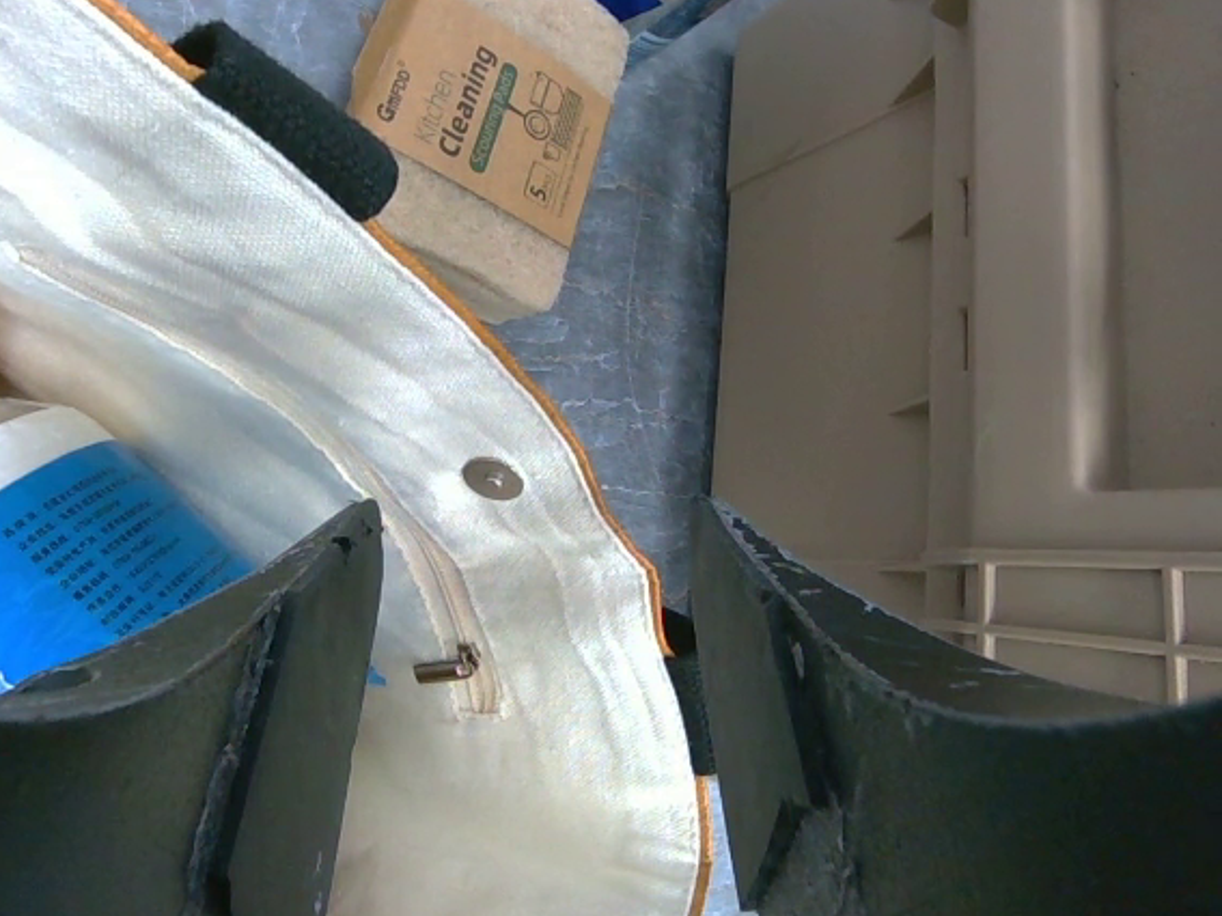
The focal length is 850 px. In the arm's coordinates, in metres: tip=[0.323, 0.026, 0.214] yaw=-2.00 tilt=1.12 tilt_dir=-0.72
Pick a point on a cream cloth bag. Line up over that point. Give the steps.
Cream cloth bag: pixel (136, 261)
Spot straight below the gripper: (259, 547)
Offset right in the image ≈ -0.065 m
Offset up in the image ≈ 0.043 m
Image right, in the arm's axes = (cos(yaw), sin(yaw)) = (cos(-2.00), sin(-2.00)) = (-0.416, -0.909)
Image up, in the arm's axes = (-sin(yaw), cos(yaw)) = (0.909, -0.416)
Move = offset right × image right + offset up × image up = -0.065 × (-0.416, -0.909) + 0.043 × (0.909, -0.416) = (0.066, 0.041) m
Goal = tip + move = (0.323, 0.026) + (0.066, 0.041) = (0.389, 0.067) m
Length of the move = √(0.066² + 0.041²) = 0.078 m
Lined up already (within 0.02 m)? 0.078 ≥ 0.02, so no
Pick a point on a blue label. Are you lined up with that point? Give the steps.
Blue label: pixel (85, 552)
Spot straight below the gripper: (259, 547)
Offset right in the image ≈ -0.065 m
Offset up in the image ≈ -0.004 m
Image right, in the arm's axes = (cos(yaw), sin(yaw)) = (cos(-2.00), sin(-2.00)) = (-0.416, -0.909)
Image up, in the arm's axes = (-sin(yaw), cos(yaw)) = (0.909, -0.416)
Move = offset right × image right + offset up × image up = -0.065 × (-0.416, -0.909) + (-0.004) × (0.909, -0.416) = (0.023, 0.061) m
Goal = tip + move = (0.323, 0.026) + (0.023, 0.061) = (0.346, 0.087) m
Length of the move = √(0.023² + 0.061²) = 0.065 m
Lined up (within 0.02 m)? 0.065 ≥ 0.02, so no
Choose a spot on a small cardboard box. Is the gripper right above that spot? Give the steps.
Small cardboard box: pixel (453, 89)
Spot straight below the gripper: (259, 547)
Offset right in the image ≈ 0.051 m
Offset up in the image ≈ 0.176 m
Image right, in the arm's axes = (cos(yaw), sin(yaw)) = (cos(-2.00), sin(-2.00)) = (-0.416, -0.909)
Image up, in the arm's axes = (-sin(yaw), cos(yaw)) = (0.909, -0.416)
Move = offset right × image right + offset up × image up = 0.051 × (-0.416, -0.909) + 0.176 × (0.909, -0.416) = (0.139, -0.120) m
Goal = tip + move = (0.323, 0.026) + (0.139, -0.120) = (0.462, -0.094) m
Length of the move = √(0.139² + (-0.120)²) = 0.184 m
Lined up (within 0.02 m)? 0.184 ≥ 0.02, so no
